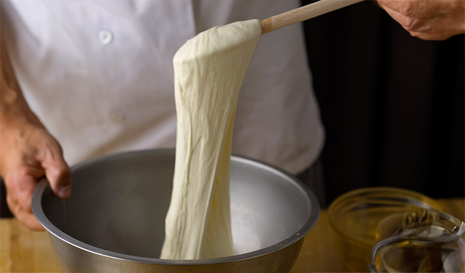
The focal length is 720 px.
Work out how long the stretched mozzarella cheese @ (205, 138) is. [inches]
My estimate is 11.8 in.
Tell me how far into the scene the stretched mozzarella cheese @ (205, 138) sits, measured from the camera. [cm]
Around 91.7 cm.
